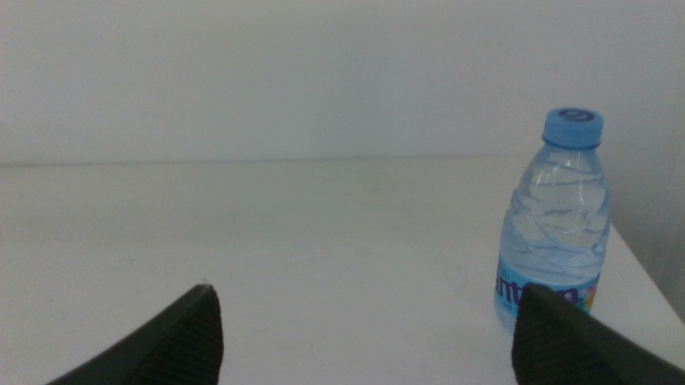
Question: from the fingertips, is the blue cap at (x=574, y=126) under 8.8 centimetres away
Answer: No

